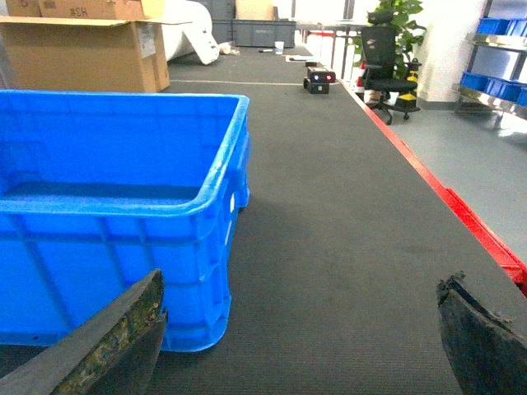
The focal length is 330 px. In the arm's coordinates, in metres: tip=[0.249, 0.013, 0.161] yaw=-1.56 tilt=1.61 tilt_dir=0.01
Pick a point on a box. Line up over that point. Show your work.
Box: pixel (124, 246)
Spot straight below the gripper: below the image
Offset right in the image ~ -0.121 m
Offset up in the image ~ 0.123 m
Image right, in the arm's axes = (cos(yaw), sin(yaw)) = (cos(-1.56), sin(-1.56)) = (0.011, -1.000)
Image up, in the arm's axes = (-sin(yaw), cos(yaw)) = (1.000, 0.011)
Move = offset right * image right + offset up * image up = -0.121 * (0.011, -1.000) + 0.123 * (1.000, 0.011) = (0.122, 0.122) m
Target = tip + move = (0.249, 0.013) + (0.122, 0.122) = (0.371, 0.135) m
Distance to move = sqrt(0.122**2 + 0.122**2) = 0.173 m
Already lined up (within 0.02 m)? 0.173 >= 0.02, so no
